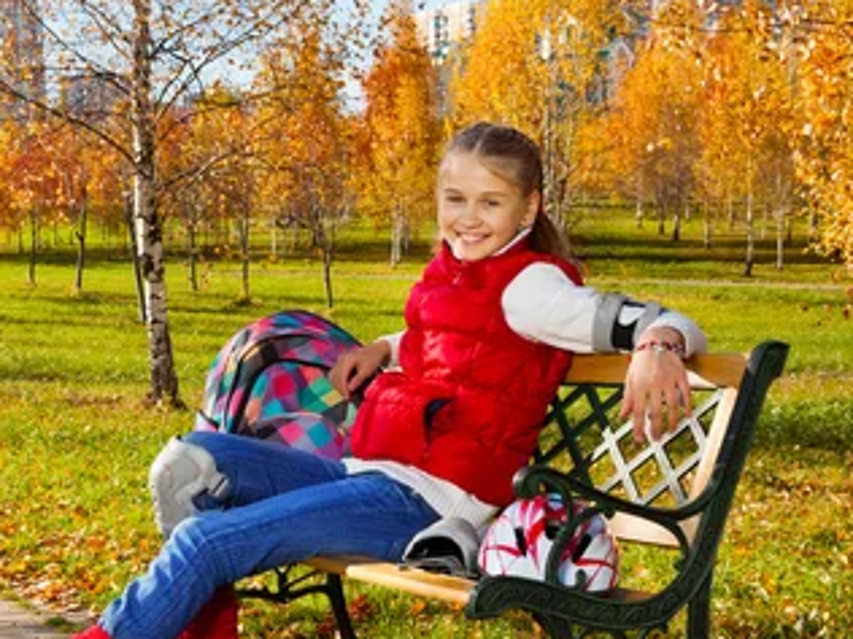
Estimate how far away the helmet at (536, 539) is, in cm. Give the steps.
Endpoints: (481, 542), (619, 563)
True span ≈ 33.6 cm
Span in the image = √((619 - 481)² + (563 - 542)²) = 140 px
Focal length ≈ 1500 px
Depth = focal length · true span / span in the image = 1500 · 33.6 / 140 = 360.0 cm
